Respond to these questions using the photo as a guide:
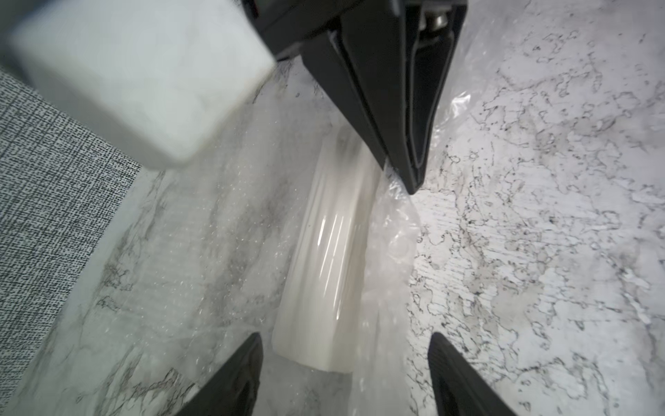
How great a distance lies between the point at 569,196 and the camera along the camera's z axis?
15.1 centimetres

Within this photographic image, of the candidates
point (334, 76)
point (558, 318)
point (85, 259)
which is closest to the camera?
point (334, 76)

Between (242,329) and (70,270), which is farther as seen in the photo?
(70,270)

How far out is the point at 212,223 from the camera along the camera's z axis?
25.7 cm

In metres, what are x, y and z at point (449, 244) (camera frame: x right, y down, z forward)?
(0.079, 0.023, 0.166)

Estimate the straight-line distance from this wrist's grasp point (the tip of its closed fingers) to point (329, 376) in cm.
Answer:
9.1

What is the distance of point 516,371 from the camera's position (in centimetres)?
13.1

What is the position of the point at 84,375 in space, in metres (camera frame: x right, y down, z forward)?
(-0.270, 0.165, 0.247)

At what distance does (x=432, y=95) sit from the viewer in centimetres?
11.7

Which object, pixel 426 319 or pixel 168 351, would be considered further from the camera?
pixel 168 351

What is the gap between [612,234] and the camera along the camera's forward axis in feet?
0.452

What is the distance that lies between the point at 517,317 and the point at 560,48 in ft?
0.665

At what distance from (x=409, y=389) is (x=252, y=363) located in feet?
0.361

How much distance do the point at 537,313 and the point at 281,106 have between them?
0.297 meters

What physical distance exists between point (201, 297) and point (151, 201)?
0.173 m

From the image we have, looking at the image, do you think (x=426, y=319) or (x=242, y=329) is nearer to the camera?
(x=426, y=319)

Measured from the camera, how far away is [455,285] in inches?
6.15

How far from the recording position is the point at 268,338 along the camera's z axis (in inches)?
7.42

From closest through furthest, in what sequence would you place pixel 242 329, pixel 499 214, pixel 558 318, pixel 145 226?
1. pixel 558 318
2. pixel 499 214
3. pixel 242 329
4. pixel 145 226

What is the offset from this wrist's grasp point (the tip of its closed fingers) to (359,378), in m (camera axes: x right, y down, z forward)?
(0.014, 0.055, 0.060)

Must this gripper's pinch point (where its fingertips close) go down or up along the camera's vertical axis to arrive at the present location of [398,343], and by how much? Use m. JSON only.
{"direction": "down", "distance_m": 0.033}

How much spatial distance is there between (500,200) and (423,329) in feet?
0.328

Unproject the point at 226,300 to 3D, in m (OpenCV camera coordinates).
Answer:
(-0.103, 0.078, 0.215)

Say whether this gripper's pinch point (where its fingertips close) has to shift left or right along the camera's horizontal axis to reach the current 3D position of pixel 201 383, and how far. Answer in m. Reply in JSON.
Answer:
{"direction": "left", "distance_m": 0.115}

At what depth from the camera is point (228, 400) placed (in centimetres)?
6.8

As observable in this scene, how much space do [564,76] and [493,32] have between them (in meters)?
0.075

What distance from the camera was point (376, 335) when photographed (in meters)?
0.160
